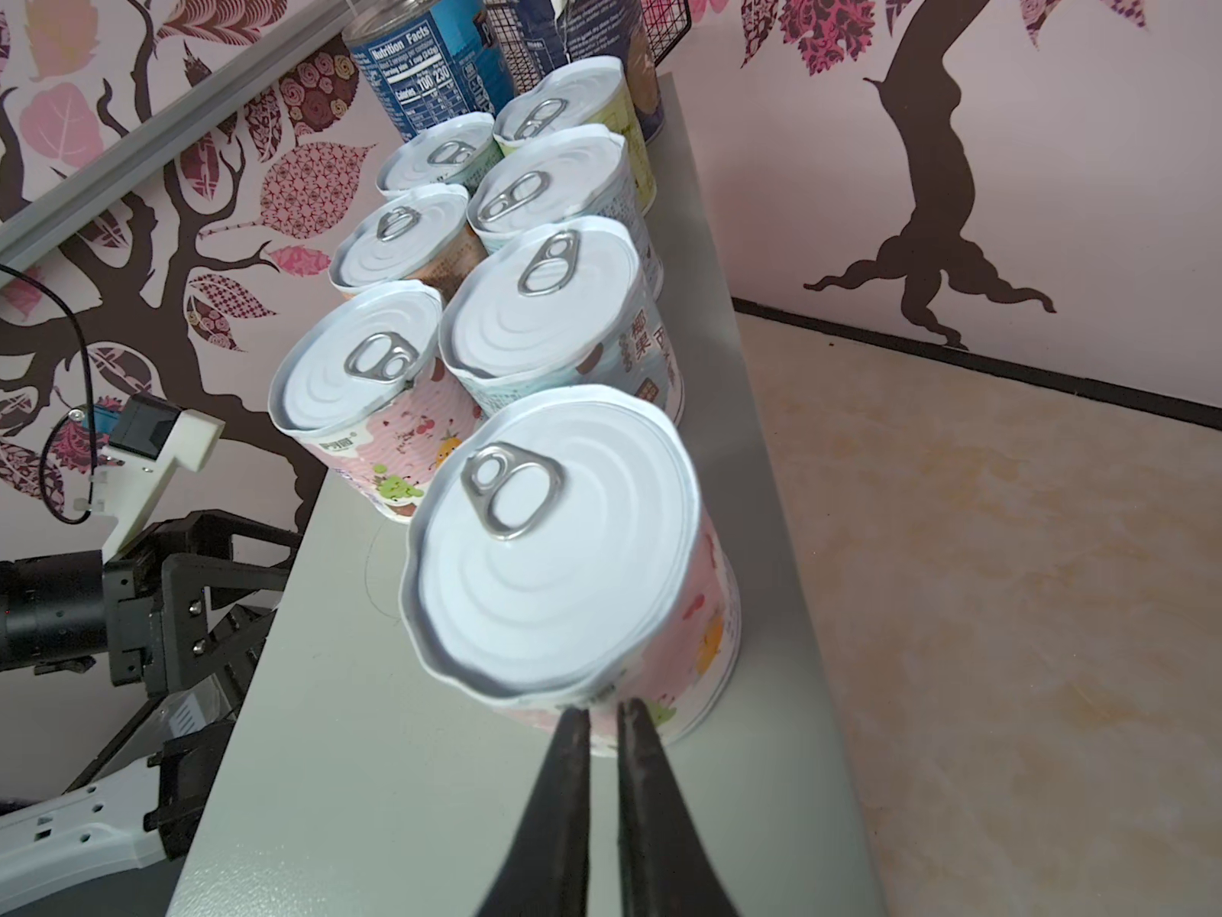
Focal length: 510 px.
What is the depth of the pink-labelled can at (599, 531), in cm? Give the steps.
Real size ≈ 6.9 cm
Edges: (520, 716), (654, 405)
Size in the image = √((654 - 520)² + (716 - 405)²) = 339 px
Depth = focal length × real size / size in the image = 510 × 6.9 / 339 = 10.4 cm
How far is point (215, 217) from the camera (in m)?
0.587
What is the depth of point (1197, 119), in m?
0.372
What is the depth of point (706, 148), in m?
0.631
